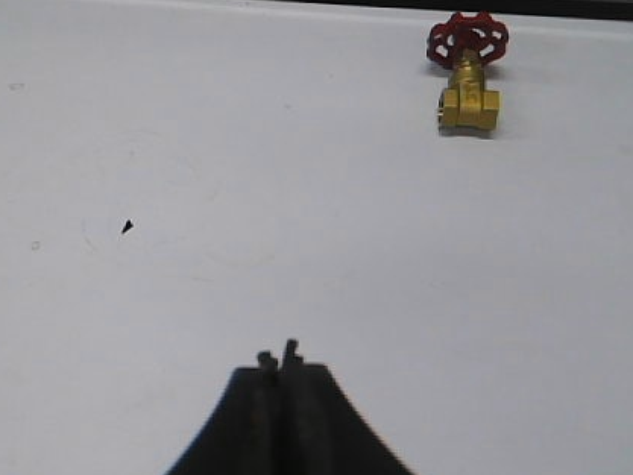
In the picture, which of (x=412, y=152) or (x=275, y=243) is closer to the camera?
(x=275, y=243)

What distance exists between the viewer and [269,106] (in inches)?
19.44

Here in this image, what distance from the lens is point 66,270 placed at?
0.403 meters

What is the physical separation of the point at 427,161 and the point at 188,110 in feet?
0.521

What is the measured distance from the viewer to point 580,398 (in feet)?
1.211

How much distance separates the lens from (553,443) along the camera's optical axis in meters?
0.354

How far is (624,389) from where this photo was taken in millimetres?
374

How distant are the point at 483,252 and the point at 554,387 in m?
0.086

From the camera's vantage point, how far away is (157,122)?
48.0cm

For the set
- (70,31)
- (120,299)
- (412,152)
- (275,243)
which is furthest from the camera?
(70,31)

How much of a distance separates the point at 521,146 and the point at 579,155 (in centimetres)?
3.5

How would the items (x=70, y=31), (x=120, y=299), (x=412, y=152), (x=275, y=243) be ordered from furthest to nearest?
(x=70, y=31) > (x=412, y=152) > (x=275, y=243) > (x=120, y=299)

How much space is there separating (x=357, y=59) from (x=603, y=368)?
0.869ft

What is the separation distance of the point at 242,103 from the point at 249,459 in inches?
16.69

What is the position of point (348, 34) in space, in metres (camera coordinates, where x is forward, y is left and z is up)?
(0.545, -0.023, 0.148)

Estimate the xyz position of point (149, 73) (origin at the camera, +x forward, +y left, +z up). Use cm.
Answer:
(51.0, 11.5, 11.3)

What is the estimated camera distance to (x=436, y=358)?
0.380m

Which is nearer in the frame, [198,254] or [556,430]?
[556,430]

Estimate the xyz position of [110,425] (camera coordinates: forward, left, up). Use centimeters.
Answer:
(34.8, 9.8, -8.9)

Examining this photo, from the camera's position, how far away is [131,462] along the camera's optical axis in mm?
338

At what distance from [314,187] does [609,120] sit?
0.200 m

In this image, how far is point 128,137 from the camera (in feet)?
1.543

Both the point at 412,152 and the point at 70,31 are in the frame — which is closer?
the point at 412,152
